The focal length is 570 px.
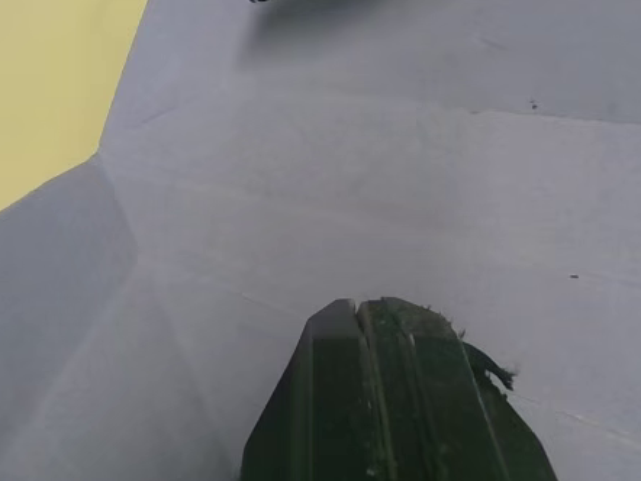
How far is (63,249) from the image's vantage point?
0.103m

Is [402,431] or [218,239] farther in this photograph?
[218,239]

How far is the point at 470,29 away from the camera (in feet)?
0.409

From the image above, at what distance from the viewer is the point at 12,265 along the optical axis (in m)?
0.095

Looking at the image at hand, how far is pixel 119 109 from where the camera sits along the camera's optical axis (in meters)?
0.124

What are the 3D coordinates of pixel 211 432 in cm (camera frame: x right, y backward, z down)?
(-1.7, -9.0, 3.1)

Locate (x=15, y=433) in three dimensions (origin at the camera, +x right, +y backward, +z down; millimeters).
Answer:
(-46, -84, 29)

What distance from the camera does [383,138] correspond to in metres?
0.118

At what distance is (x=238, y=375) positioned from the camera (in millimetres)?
95

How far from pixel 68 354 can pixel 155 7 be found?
0.084 metres

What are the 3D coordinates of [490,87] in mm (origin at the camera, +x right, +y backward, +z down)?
(35, -119, -32)

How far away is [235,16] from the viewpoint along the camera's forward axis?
13.3 centimetres

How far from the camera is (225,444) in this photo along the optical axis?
87 millimetres

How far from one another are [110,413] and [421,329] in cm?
5.2

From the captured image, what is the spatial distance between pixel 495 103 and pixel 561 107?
13 millimetres

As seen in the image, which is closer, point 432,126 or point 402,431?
point 402,431

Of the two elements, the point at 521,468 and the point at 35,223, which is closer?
the point at 521,468

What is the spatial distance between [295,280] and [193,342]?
0.072 feet

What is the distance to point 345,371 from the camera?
6.6 centimetres

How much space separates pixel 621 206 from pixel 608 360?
3.0 cm

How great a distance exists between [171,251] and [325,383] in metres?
0.061
